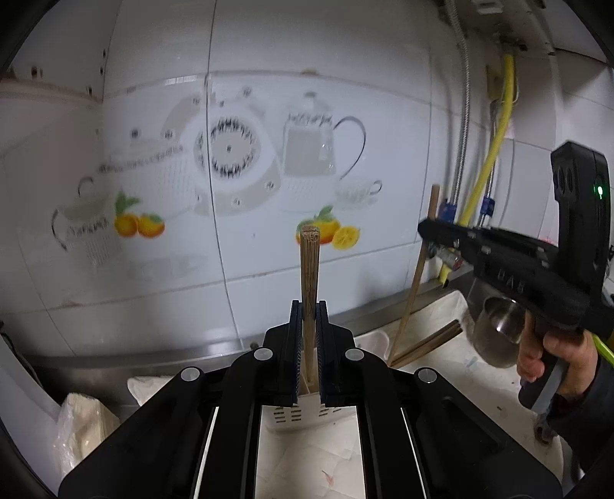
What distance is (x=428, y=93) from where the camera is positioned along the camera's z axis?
285 millimetres

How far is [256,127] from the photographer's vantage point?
22.9cm

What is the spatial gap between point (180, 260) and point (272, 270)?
4.82 inches

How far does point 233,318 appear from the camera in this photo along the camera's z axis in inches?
12.70

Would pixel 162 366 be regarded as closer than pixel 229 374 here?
No

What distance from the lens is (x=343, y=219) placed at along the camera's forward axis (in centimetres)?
32.4

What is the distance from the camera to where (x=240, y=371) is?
6.8cm

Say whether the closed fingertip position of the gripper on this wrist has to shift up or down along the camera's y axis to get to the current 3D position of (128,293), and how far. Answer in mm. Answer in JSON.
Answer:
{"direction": "down", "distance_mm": 25}

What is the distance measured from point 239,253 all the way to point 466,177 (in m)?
0.46

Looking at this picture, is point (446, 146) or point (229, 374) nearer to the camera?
point (229, 374)

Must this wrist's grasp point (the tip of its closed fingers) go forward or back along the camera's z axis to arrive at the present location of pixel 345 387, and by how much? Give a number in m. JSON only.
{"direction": "back", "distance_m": 0.063}

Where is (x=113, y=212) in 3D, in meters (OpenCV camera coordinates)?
(-0.222, -0.040, 0.197)

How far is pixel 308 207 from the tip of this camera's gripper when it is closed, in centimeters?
18.6

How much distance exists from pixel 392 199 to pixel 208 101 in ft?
0.94

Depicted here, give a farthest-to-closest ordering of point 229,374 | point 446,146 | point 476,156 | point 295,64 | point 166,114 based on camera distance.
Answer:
point 476,156 > point 446,146 > point 295,64 > point 166,114 > point 229,374

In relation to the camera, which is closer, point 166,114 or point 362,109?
point 166,114

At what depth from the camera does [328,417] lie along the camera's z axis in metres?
0.29

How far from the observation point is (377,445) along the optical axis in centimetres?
4.1

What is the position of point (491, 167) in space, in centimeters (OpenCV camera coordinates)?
(33.2, -14.7, 31.8)

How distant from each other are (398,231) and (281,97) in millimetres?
275

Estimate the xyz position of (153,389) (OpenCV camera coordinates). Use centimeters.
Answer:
(-23.7, 21.6, 25.4)

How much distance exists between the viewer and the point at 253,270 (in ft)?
0.99

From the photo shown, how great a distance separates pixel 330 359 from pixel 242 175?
0.730 feet

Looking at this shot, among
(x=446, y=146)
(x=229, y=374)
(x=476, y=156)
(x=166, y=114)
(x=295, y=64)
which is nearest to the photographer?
(x=229, y=374)

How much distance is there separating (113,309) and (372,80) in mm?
472

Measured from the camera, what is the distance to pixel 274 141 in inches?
9.58

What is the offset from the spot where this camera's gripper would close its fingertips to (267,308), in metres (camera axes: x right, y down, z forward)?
(-0.061, 0.054, 0.208)
